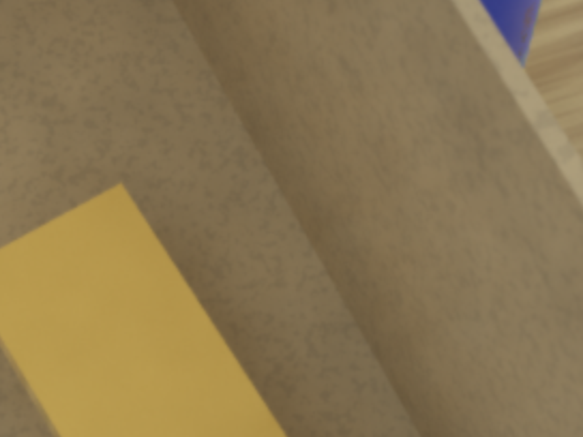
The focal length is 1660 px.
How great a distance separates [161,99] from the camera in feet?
1.83

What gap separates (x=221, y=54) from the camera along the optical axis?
0.54 metres

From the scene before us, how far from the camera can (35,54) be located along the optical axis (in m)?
0.57

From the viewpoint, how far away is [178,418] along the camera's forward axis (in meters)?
0.47

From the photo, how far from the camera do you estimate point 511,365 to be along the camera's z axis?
0.39 metres
